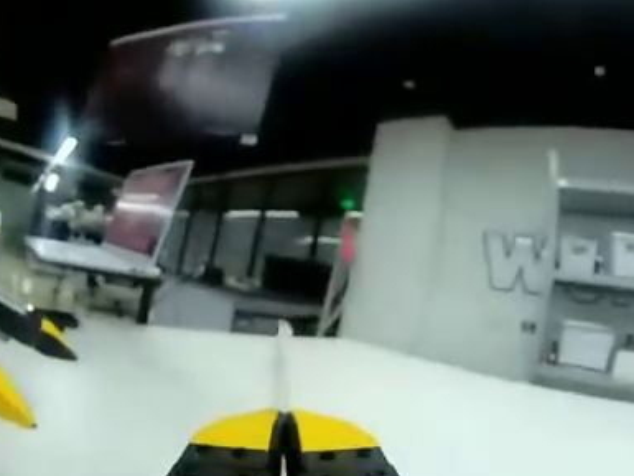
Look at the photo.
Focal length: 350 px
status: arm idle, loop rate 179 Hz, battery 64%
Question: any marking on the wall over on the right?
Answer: Yes, there's a large outlined letter W on the pale wall, with more lettering partly hidden by the shelves.

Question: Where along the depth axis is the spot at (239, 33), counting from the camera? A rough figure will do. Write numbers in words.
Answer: Seventy-three centimetres.

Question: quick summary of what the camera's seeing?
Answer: A blurry, tilted view of an office or lab with yellow-and-black gripper fingers over a white table, screens on the left and shelves holding white bins on the right.

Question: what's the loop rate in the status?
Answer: 179 Hz

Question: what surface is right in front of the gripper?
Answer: It's a plain white tabletop in an indoor office or lab space.

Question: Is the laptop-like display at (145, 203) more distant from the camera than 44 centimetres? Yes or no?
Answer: Yes.

